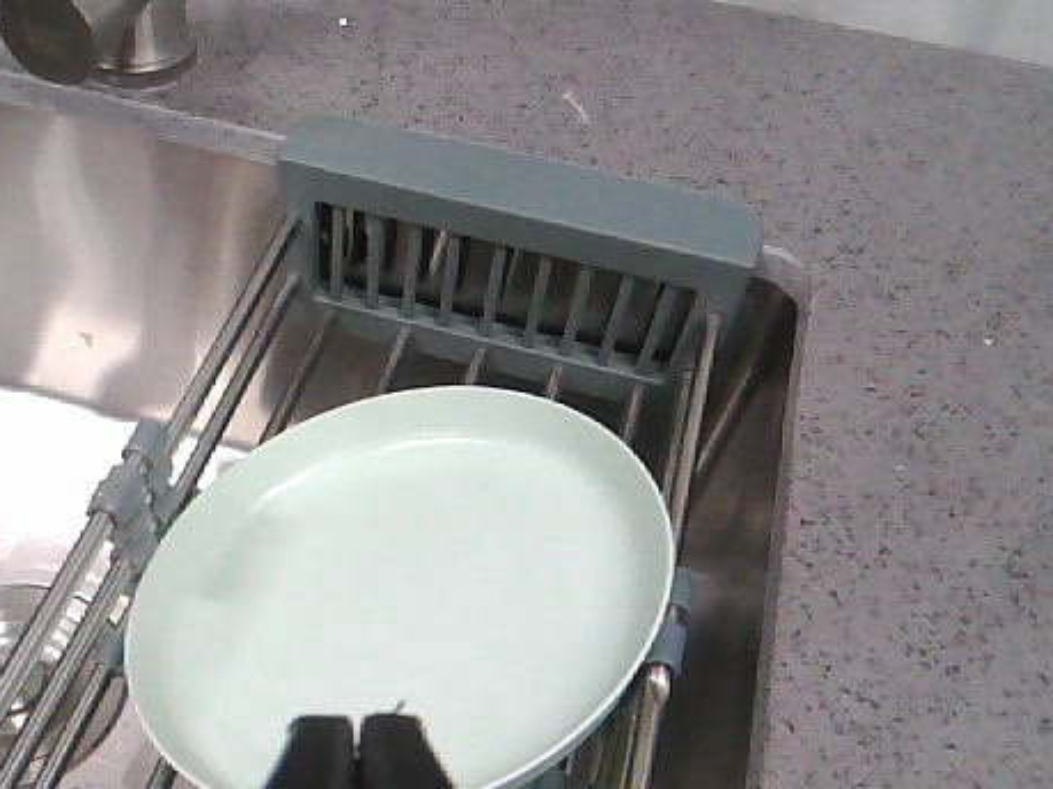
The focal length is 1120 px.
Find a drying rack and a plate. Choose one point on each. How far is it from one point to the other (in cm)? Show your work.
Drying rack: pixel (572, 285), depth ≈ 46.7 cm
Plate: pixel (448, 556), depth ≈ 39.4 cm
Difference across the image ≈ 12.4 cm
Depth difference = 46.7 - 39.4 = 7.3 cm
Straight-line distance = sqrt(difference across the image^2 + depth difference^2) = sqrt(12.4^2 + 7.3^2) = 14.4 cm
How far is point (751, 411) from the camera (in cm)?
42.2
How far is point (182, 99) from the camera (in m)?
0.480
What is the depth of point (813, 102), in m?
0.503
